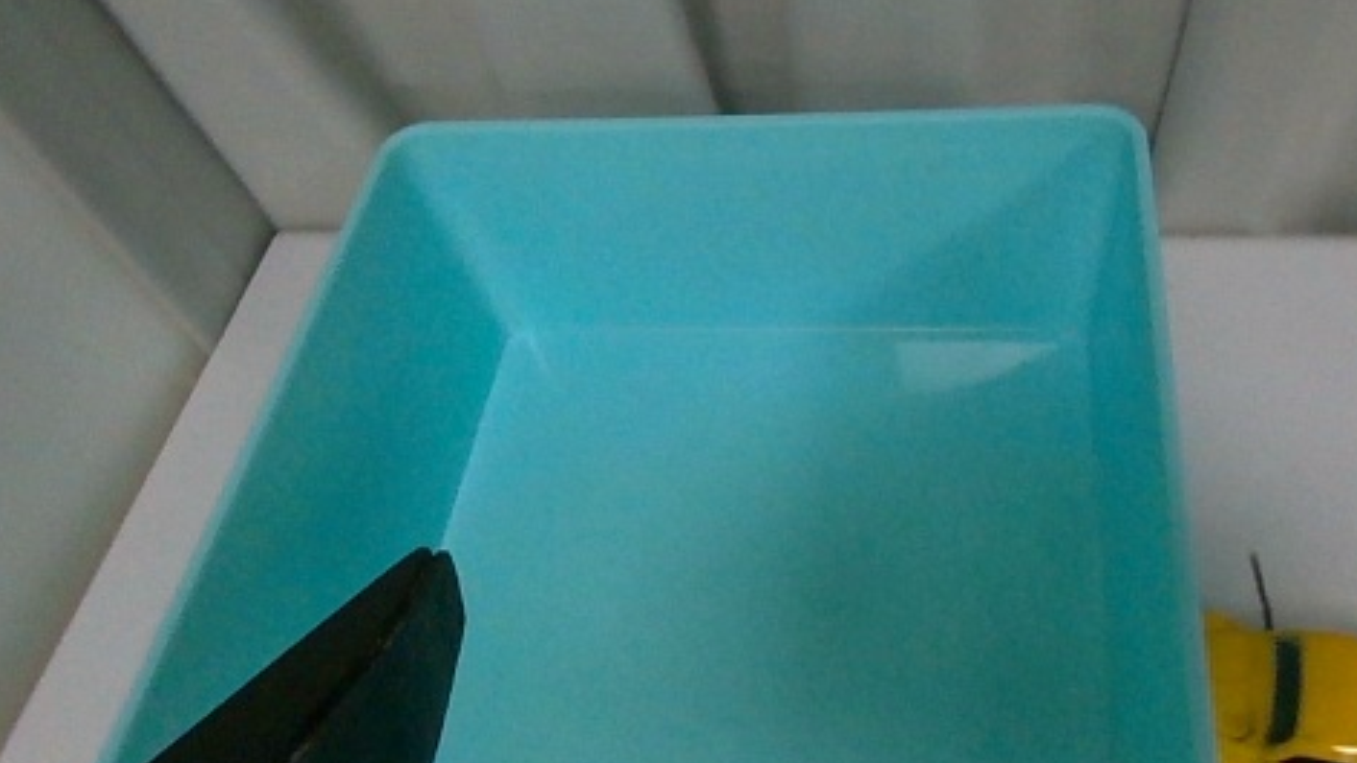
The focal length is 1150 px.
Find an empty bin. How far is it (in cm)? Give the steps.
Pixel: (1148, 358)
Edges: (205, 549), (1188, 549)
Size in pixels = 1188 - 205 = 983 px
Physical size ≈ 23.9 cm
Depth = focal length · physical size / size in pixels = 1150 · 23.9 / 983 = 28.0 cm
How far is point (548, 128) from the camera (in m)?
0.366
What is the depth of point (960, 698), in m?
0.338
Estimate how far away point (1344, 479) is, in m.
0.370
